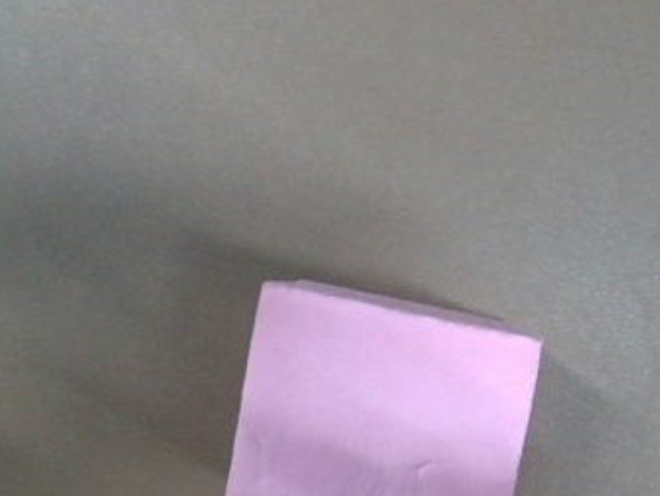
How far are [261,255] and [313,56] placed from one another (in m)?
0.059

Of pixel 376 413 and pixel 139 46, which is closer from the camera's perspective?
pixel 376 413

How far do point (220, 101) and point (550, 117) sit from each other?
0.094 metres

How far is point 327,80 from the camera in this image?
8.61 inches

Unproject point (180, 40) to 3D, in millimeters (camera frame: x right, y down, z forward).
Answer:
(-44, -61, 224)

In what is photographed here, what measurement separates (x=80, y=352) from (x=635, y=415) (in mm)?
157

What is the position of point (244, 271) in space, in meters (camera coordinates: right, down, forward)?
(-0.025, 0.007, 0.220)

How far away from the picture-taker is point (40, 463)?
0.732ft

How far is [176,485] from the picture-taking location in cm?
21.9

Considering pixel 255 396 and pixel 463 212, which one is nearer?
pixel 255 396

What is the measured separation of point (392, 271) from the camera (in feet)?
0.706

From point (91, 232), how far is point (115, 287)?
0.058 feet

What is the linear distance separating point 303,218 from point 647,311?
0.098 meters

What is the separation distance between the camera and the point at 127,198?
22.4cm

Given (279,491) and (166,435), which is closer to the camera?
(279,491)

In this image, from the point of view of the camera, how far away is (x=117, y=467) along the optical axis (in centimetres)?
22.1

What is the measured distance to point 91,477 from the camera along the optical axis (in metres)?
0.221

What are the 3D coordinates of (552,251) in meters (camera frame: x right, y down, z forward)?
(0.061, 0.001, 0.210)

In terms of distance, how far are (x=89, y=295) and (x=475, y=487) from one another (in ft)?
0.411

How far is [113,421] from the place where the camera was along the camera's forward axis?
0.726ft

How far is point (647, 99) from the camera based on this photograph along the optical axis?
0.208 meters
